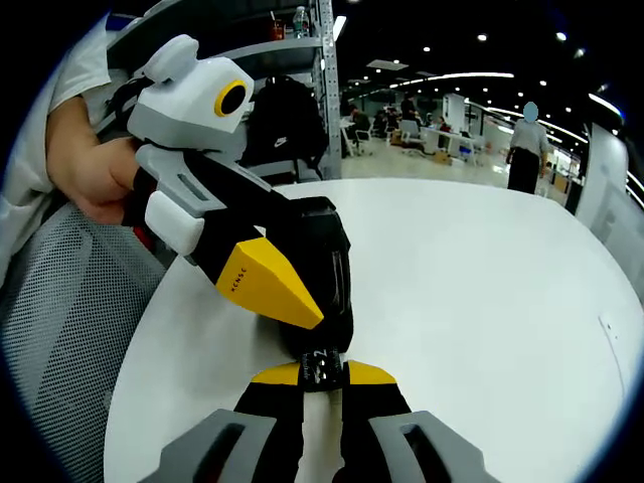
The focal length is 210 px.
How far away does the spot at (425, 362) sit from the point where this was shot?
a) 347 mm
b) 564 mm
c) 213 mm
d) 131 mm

d

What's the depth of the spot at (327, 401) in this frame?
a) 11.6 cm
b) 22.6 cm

a

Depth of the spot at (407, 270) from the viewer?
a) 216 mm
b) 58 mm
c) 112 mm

a

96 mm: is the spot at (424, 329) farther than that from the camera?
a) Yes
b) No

a

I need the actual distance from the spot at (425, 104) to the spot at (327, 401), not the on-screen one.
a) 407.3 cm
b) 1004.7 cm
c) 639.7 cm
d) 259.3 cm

c

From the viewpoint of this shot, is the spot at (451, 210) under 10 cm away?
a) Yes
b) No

b

